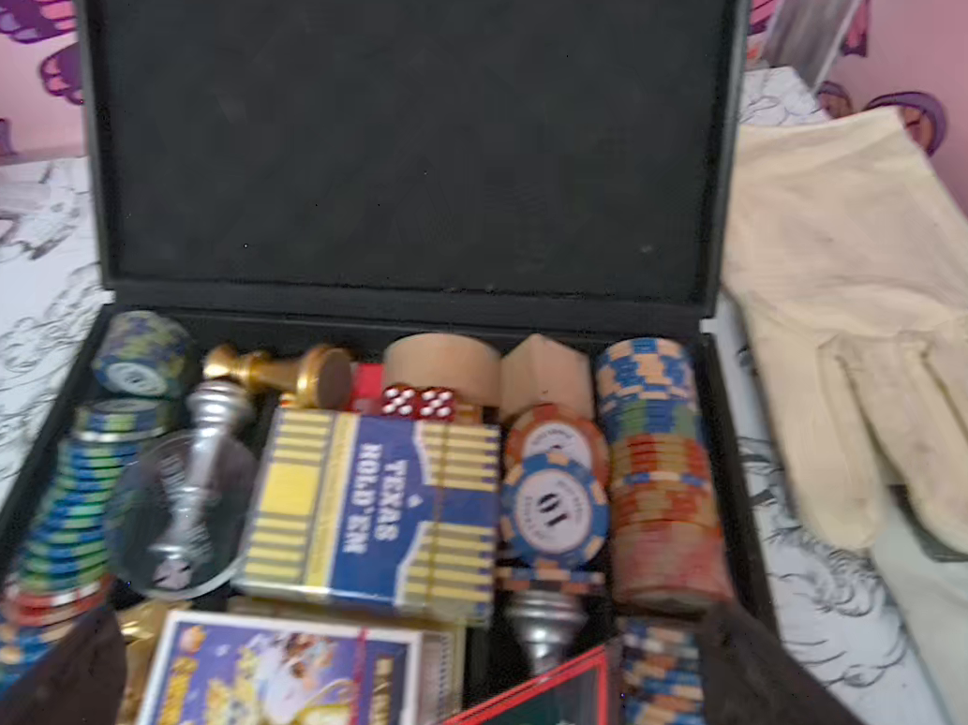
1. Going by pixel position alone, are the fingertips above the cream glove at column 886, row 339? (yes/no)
No.
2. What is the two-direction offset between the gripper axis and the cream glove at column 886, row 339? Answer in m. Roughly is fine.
Right 0.21 m / down 0.06 m.
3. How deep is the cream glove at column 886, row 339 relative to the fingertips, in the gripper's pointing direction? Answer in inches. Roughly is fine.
~7 in.
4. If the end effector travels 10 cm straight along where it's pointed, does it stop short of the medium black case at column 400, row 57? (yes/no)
Yes.
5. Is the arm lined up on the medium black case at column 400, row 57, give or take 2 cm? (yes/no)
No.
